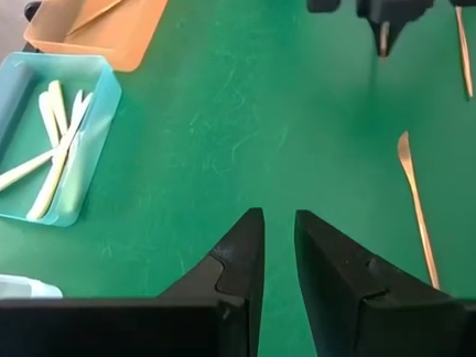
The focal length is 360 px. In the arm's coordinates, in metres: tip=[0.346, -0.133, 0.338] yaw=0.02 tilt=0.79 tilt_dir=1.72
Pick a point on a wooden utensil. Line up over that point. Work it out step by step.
Wooden utensil: at (403, 142)
Going straight down, the gripper lands at: (293, 299)
Gap right in the image ≈ 0.153 m
Gap up in the image ≈ 0.187 m
Image right, in the arm's axes = (cos(yaw), sin(yaw)) = (cos(0.02), sin(0.02)) = (1.000, 0.020)
Image up, in the arm's axes = (-sin(yaw), cos(yaw)) = (-0.020, 1.000)
Move = gap right × image right + gap up × image up = 0.153 × (1.000, 0.020) + 0.187 × (-0.020, 1.000) = (0.149, 0.190) m
Goal = tip + move = (0.346, -0.133) + (0.149, 0.190) = (0.495, 0.057) m
Length of the move = √(0.149² + 0.190²) = 0.241 m
Lined up before the move (within 0.02 m)? 0.241 ≥ 0.02, so no
